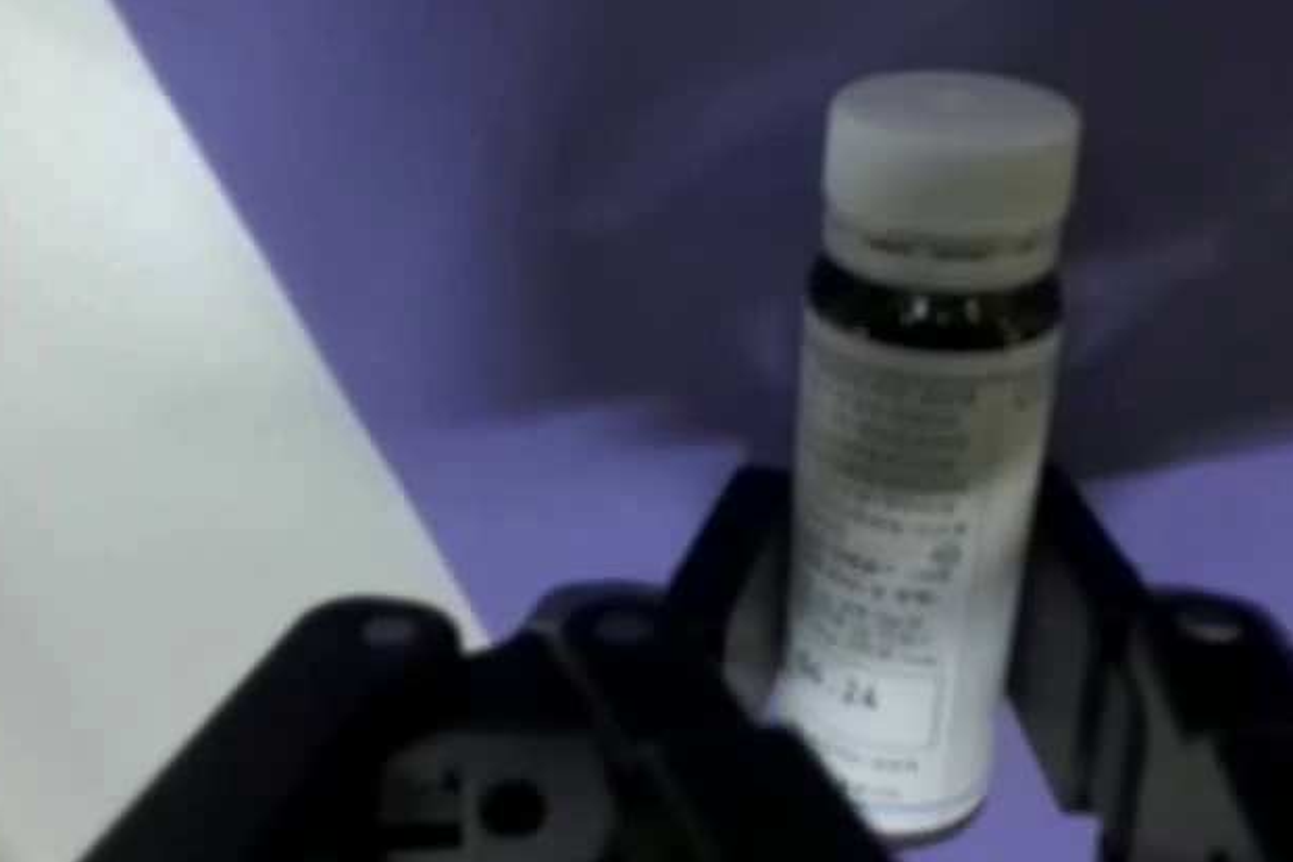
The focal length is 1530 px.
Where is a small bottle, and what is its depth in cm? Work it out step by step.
Location: (931, 444)
Endpoints: (793, 445), (1042, 469)
Apparent span = sqrt((1042 - 793)^2 + (469 - 445)^2) = 250 px
Physical span ≈ 2.4 cm
Depth = focal length * physical span / apparent span = 1530 * 2.4 / 250 = 14.7 cm
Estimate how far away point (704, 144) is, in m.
0.150
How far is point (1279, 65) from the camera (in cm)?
14.4
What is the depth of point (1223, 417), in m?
0.166
